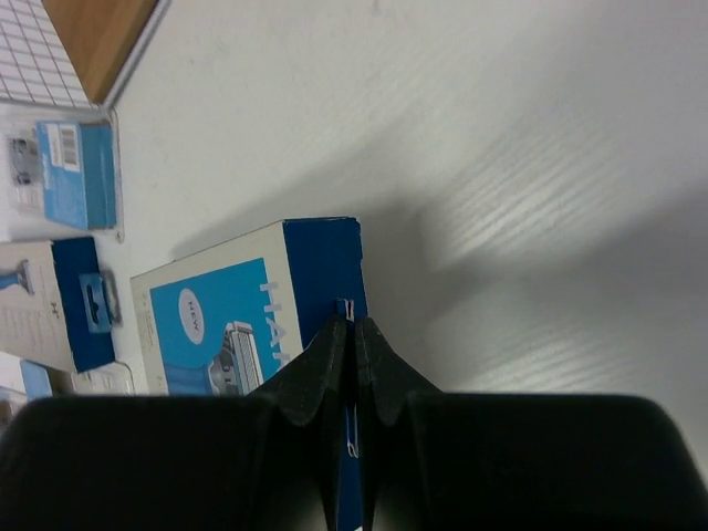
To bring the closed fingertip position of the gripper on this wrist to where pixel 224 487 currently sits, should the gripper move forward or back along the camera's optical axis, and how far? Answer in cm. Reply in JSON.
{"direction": "back", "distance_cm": 11.7}

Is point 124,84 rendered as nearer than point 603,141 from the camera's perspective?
No

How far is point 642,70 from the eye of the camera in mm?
142

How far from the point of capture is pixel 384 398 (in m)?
0.077

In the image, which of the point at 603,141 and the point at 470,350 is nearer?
the point at 603,141

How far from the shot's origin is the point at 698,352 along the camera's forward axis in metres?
0.147

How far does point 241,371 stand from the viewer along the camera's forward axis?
0.590 ft

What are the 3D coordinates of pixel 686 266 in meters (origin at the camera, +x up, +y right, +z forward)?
(-0.001, 0.112, 0.144)

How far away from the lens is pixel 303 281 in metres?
0.148

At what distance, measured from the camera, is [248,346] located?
0.566 feet

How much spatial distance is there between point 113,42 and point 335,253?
0.242 m

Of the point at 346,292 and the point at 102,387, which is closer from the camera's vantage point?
the point at 346,292

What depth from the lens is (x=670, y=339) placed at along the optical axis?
15.0 centimetres

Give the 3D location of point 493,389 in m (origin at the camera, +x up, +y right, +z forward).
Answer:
(-0.055, 0.062, 0.190)

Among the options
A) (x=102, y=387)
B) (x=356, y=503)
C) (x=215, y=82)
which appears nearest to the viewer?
(x=356, y=503)

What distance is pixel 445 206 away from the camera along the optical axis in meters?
0.189

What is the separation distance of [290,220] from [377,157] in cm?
7.1

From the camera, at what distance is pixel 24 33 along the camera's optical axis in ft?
1.215

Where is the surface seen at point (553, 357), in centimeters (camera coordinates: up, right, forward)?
(-3.8, 8.1, 17.4)

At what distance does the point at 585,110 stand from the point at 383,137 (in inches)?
3.26

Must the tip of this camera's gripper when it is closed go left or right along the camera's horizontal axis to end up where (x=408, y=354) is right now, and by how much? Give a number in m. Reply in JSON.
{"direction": "right", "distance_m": 0.031}

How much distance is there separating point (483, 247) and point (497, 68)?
0.231ft

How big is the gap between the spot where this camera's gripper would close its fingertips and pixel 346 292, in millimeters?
13

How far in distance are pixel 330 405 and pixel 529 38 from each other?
0.151 m

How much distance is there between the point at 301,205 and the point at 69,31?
0.776 feet

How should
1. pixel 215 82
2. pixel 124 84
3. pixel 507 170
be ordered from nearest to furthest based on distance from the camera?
pixel 507 170, pixel 215 82, pixel 124 84

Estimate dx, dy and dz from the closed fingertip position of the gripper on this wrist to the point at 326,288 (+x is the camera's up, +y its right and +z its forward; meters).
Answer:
(0.010, -0.006, 0.004)
